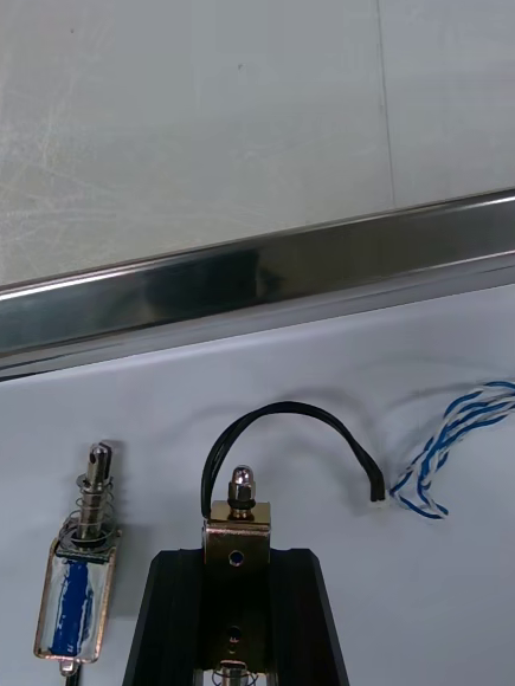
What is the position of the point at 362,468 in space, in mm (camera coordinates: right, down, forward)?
(29, 34, 127)

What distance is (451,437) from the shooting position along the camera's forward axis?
0.423 ft

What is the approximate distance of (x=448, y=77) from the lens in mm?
111

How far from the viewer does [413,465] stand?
0.424ft

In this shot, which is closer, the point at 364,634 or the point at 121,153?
the point at 121,153

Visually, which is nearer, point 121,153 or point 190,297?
point 190,297

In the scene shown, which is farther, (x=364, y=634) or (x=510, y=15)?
(x=364, y=634)

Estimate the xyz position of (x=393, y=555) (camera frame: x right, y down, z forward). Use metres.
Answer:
(0.039, 0.061, 0.134)

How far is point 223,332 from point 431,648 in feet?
0.388

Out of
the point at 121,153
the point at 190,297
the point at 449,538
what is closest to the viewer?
the point at 190,297

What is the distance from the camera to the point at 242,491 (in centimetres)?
10.1

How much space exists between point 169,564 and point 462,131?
0.119 meters

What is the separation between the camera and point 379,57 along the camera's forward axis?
0.108m

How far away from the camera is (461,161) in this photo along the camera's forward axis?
0.377 ft

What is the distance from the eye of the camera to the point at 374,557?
13.4 centimetres

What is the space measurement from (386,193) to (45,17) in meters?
0.086

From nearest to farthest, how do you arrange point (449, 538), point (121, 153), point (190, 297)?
point (190, 297), point (121, 153), point (449, 538)

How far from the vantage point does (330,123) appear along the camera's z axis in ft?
0.359

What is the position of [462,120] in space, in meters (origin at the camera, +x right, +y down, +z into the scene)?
(0.049, -0.054, 0.113)

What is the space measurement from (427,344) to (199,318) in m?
0.067

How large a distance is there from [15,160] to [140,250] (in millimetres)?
34

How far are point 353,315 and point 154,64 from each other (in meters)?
0.074

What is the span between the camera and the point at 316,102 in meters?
0.108
